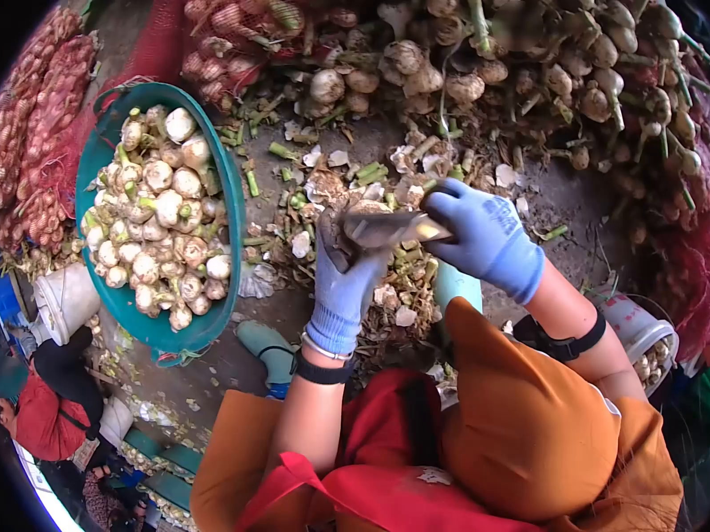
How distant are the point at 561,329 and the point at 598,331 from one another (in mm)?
54

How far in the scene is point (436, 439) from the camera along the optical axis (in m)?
0.284

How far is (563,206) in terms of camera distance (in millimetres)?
433

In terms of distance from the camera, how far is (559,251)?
0.460 meters

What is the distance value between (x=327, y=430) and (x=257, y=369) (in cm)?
48.0

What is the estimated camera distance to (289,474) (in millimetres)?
178

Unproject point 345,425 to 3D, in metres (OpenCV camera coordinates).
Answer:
(-0.019, 0.266, 0.398)

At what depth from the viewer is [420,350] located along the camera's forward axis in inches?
19.42

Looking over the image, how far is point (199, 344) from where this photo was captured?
438 millimetres

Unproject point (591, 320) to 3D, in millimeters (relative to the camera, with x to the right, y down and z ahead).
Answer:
(258, 60, 210)

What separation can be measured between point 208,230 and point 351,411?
41.1 centimetres

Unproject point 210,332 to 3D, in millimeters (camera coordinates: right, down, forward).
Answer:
(-261, 117, 429)

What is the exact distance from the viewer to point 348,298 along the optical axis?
9.99 inches

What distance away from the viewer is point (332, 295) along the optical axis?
0.256 m

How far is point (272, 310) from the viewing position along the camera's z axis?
23.59 inches

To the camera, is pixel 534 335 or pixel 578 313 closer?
pixel 578 313

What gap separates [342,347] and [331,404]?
0.080 meters

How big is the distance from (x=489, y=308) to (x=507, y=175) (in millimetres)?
275

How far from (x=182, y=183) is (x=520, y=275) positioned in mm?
462
